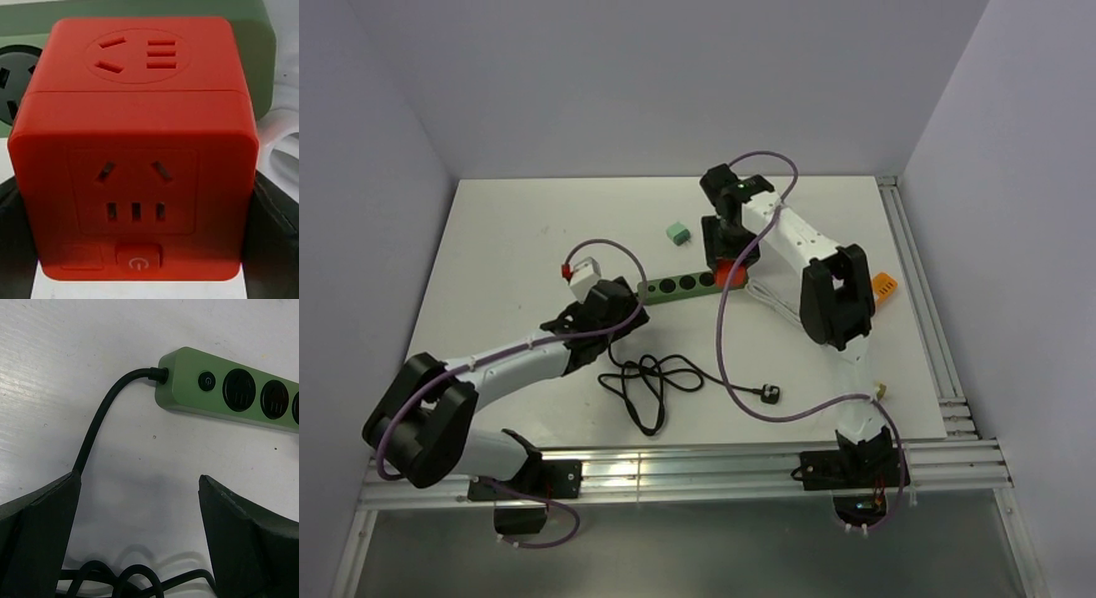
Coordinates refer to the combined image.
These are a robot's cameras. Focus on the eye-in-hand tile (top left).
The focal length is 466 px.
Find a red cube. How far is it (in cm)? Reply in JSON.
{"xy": [135, 150], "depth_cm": 10.8}
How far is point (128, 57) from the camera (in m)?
0.13
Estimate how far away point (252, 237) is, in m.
0.12
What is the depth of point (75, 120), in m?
0.11
